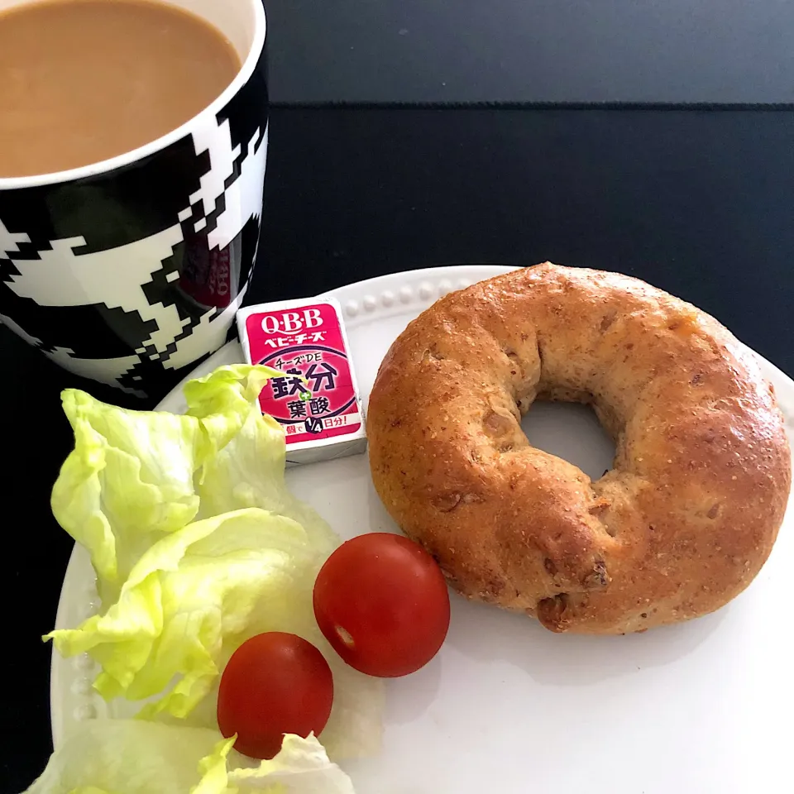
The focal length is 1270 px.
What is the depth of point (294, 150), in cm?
38.5
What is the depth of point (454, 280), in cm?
34.8
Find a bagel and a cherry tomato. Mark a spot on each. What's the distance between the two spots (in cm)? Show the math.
Bagel: at (546, 501), depth ~ 29.0 cm
Cherry tomato: at (383, 605), depth ~ 28.3 cm
Gap in the image plane ~ 4.3 cm
Depth gap = 29.0 - 28.3 = 0.7 cm
Total distance = sqrt(gap in the image plane**2 + depth gap**2) = sqrt(4.3**2 + 0.7**2) = 4.4 cm
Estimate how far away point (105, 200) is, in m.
0.26
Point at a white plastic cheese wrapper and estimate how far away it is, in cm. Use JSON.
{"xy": [306, 375], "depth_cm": 32.9}
